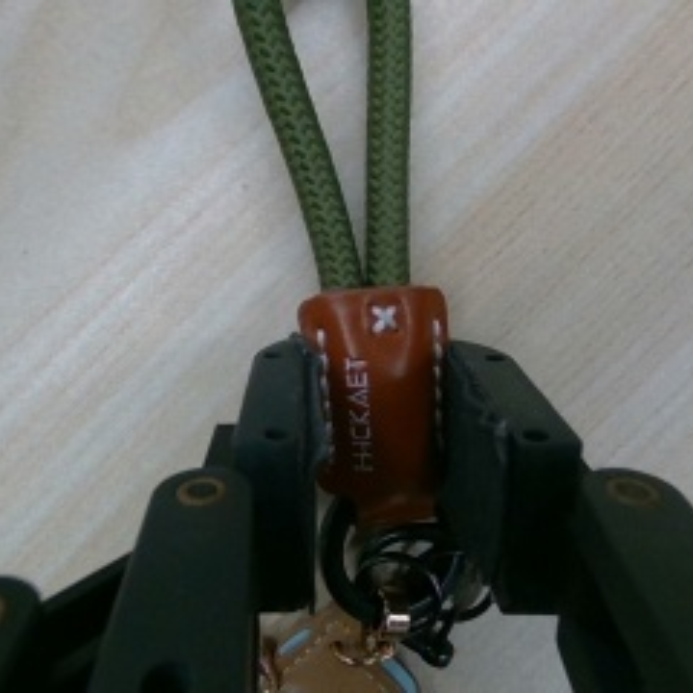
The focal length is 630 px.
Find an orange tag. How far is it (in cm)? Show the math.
Pixel: (376, 327)
Edge pixels: (371, 291), (385, 525)
Size in the image = √((385 − 371)² + (525 − 291)²) = 234 px
Physical size ≈ 3.4 cm
Distance from the camera = focal length × physical size / size in the image = 630 × 3.4 / 234 = 9.2 cm
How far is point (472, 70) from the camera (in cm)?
10.8
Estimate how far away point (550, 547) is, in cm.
7.5
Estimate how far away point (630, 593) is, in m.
0.06
